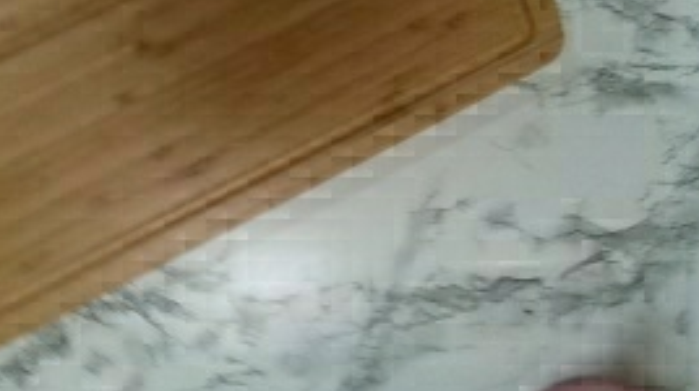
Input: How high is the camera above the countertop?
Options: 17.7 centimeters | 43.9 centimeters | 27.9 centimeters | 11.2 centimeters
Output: 43.9 centimeters
